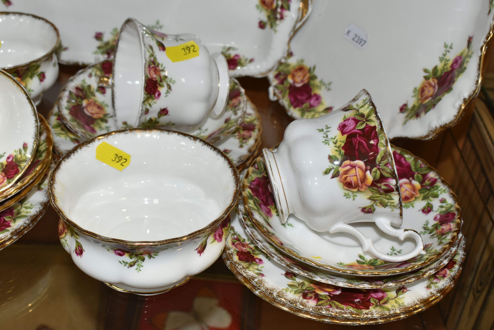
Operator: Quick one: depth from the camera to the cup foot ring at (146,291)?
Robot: Approx. 42.3 cm.
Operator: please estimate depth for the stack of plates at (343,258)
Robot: Approx. 44.4 cm.
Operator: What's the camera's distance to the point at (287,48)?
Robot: Approx. 57.5 cm.
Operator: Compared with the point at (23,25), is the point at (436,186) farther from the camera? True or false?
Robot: False.
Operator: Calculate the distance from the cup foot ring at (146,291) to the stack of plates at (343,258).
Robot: Approx. 12.8 cm.
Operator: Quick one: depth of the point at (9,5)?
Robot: Approx. 58.9 cm.
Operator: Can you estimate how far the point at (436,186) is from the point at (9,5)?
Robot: Approx. 38.6 cm.
